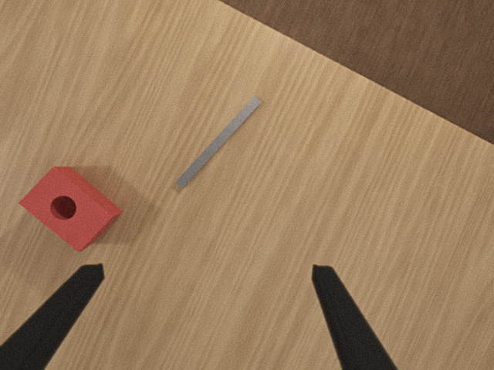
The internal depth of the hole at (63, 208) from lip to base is 2.8 centimetres.
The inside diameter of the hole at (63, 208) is 2.6 centimetres.
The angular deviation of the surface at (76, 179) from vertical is 1 deg.
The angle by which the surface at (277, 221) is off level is 0 deg.
